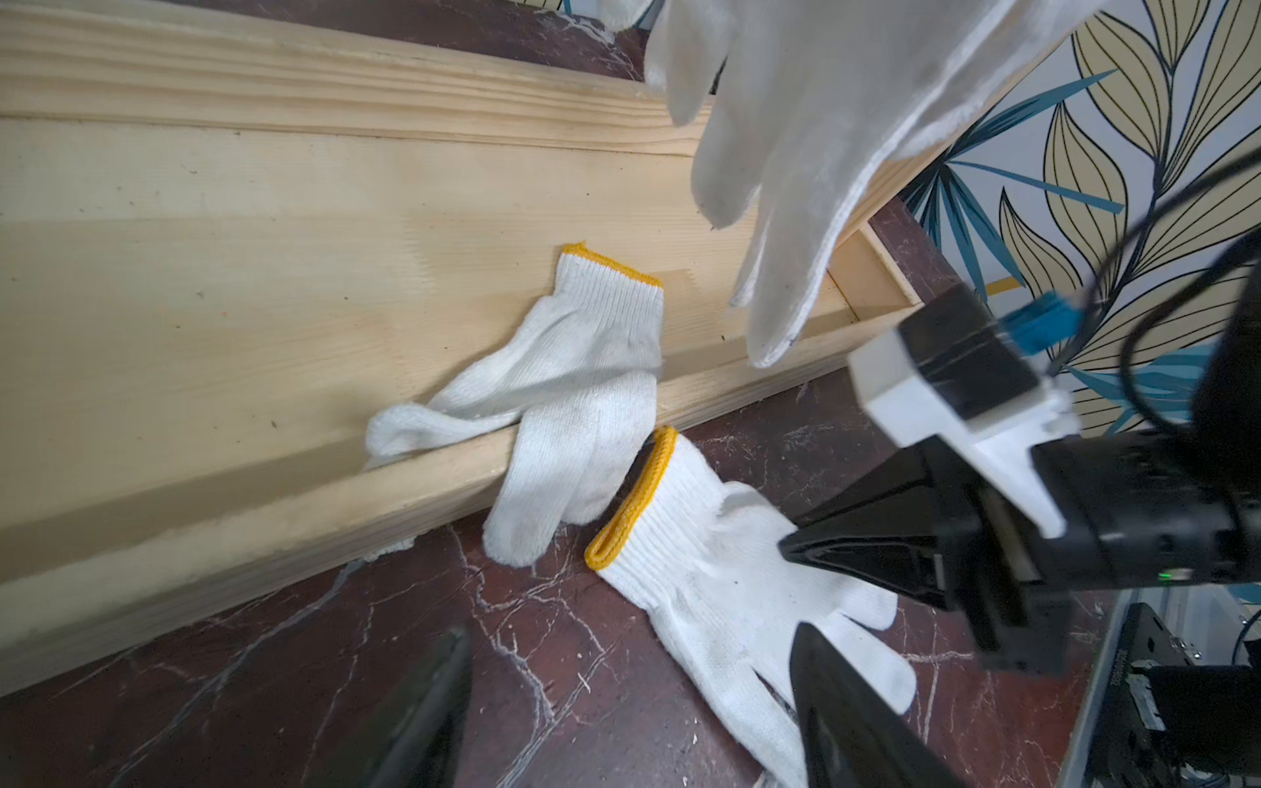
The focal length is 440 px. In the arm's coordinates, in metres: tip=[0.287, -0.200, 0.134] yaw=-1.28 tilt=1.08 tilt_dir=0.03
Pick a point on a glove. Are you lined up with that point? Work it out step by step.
Glove: pixel (506, 389)
Spot straight below the gripper: (509, 661)
Offset right in the picture: about -0.021 m
Offset up in the picture: about 0.110 m
Picture right, in the arm's axes = (cos(yaw), sin(yaw)) = (cos(-1.28), sin(-1.28)) = (0.287, -0.958)
Picture up, in the arm's axes = (-sin(yaw), cos(yaw)) = (0.958, 0.287)
Move = offset right * picture right + offset up * picture up = -0.021 * (0.287, -0.958) + 0.110 * (0.958, 0.287) = (0.099, 0.052) m
New position = tip + move = (0.287, -0.200) + (0.099, 0.052) = (0.386, -0.148) m
Length of the move = sqrt(0.099^2 + 0.052^2) = 0.112 m
Lined up (within 0.02 m)? 0.112 >= 0.02, so no
